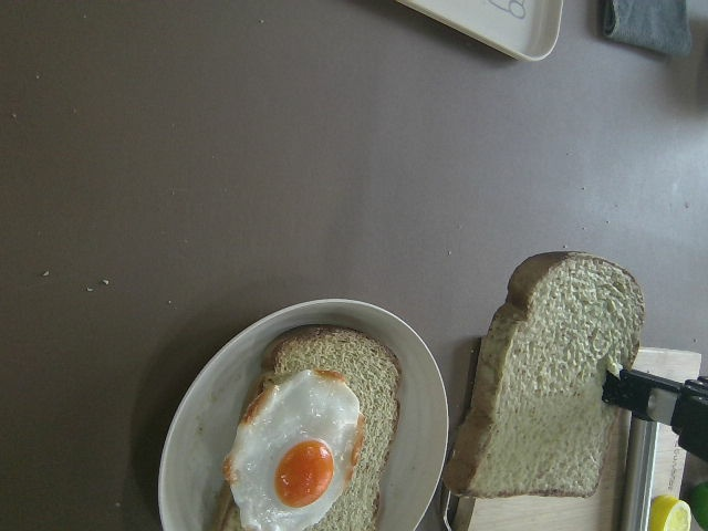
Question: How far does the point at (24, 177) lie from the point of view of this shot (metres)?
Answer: 0.25 metres

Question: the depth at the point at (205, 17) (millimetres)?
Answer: 292 millimetres

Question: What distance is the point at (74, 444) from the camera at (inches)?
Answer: 11 inches

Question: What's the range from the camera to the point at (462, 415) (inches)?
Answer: 16 inches

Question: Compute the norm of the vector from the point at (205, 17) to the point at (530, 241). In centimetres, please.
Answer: 30 centimetres

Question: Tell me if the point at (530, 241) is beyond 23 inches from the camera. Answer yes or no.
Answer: No

